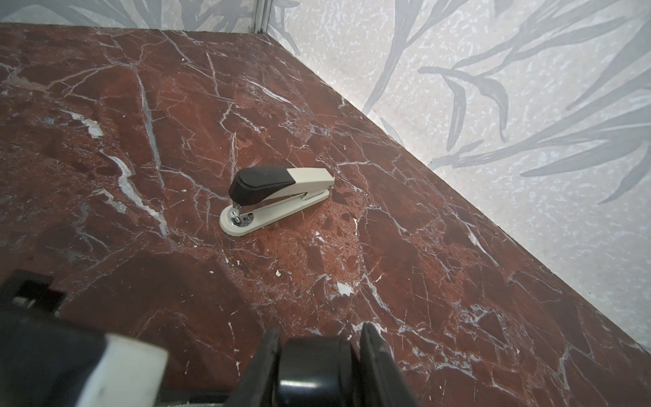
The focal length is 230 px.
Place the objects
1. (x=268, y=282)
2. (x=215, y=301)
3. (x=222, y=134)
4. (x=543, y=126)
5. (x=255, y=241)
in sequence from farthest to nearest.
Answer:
(x=543, y=126) > (x=222, y=134) > (x=255, y=241) > (x=268, y=282) > (x=215, y=301)

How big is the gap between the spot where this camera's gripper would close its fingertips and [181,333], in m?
0.149

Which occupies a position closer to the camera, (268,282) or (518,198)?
(268,282)

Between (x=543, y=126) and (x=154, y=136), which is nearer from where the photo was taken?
(x=154, y=136)

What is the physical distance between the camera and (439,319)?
0.939 ft

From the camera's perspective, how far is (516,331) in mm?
321

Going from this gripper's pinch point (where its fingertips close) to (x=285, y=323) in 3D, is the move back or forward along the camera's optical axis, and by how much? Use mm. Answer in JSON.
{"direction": "forward", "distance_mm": 124}

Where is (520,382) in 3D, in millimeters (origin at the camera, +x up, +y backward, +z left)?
(-201, -276, -247)

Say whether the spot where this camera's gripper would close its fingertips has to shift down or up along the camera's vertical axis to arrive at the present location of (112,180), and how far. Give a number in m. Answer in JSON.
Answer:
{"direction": "up", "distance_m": 0.075}

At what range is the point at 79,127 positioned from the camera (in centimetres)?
25.9

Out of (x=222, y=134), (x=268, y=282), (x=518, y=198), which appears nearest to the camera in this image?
(x=268, y=282)

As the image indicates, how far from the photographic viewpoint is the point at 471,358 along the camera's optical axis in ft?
0.887

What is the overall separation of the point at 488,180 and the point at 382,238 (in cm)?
31.8

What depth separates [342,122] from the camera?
488 mm

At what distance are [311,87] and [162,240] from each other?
442mm

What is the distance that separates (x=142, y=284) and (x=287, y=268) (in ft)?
0.423

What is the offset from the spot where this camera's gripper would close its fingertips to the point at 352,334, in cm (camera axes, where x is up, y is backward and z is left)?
(-7.4, -14.1, -3.7)

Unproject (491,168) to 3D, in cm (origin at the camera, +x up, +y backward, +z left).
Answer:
(7.0, -46.9, -35.7)

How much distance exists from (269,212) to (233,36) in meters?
0.481

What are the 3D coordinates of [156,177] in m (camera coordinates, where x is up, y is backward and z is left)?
(0.029, -0.258, 0.180)

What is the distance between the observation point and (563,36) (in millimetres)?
350

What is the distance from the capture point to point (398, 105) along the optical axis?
532 mm

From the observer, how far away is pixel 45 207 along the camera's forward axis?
0.663 feet

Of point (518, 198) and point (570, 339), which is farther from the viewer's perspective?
point (518, 198)

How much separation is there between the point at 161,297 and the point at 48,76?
313 mm

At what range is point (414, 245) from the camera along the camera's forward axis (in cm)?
34.7

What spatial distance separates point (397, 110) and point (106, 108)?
52.6cm
